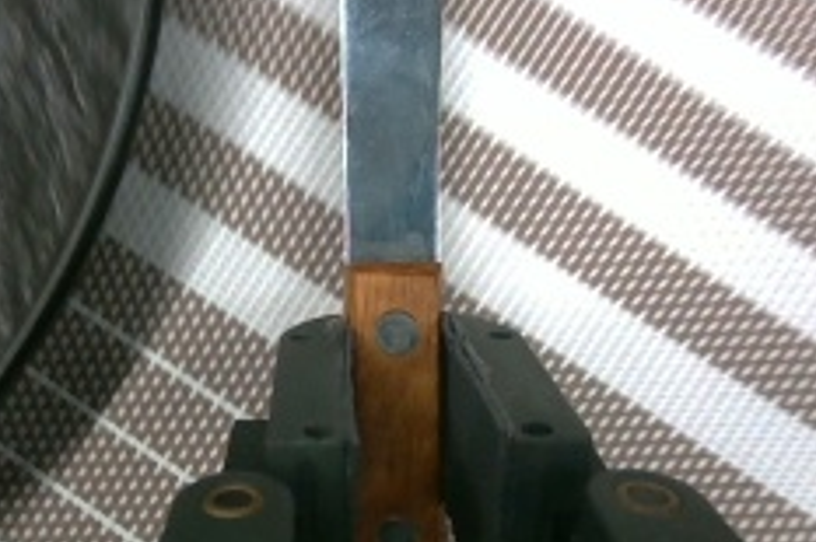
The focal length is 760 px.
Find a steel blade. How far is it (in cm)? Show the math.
Location: (393, 82)
Edge pixels: (344, 83), (439, 83)
Apparent size = 439 - 344 = 95 px
Real size: about 1.2 cm
Distance = focal length * real size / apparent size = 760 * 1.2 / 95 = 9.6 cm
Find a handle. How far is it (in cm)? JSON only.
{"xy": [397, 484], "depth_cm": 9.4}
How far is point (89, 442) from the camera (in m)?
0.127
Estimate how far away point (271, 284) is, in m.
0.126
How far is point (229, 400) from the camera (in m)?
0.126
